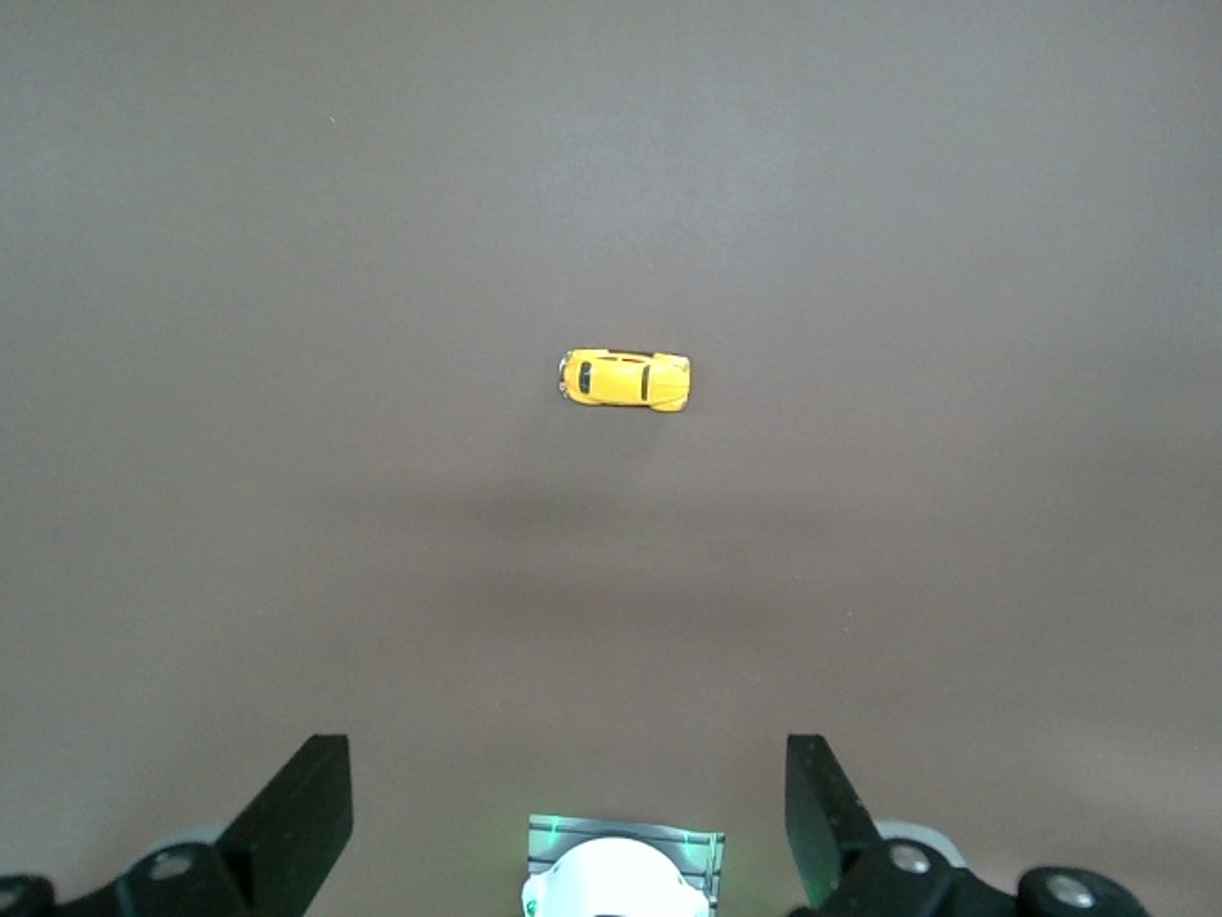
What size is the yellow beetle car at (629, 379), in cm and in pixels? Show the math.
Physical size ≈ 10.7 cm
Endpoints: (561, 374), (688, 384)
Apparent size = sqrt((688 - 561)^2 + (384 - 374)^2) = 127 px
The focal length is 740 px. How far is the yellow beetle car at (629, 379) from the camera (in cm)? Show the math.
Depth = focal length * physical size / apparent size = 740 * 10.7 / 127 = 62.3 cm
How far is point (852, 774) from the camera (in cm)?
71.3
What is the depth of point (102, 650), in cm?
71.7
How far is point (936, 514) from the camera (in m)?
0.654
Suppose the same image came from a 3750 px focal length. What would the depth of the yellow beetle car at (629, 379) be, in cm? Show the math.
Depth = focal length * physical size / apparent size = 3750 * 10.7 / 127 = 315.9 cm
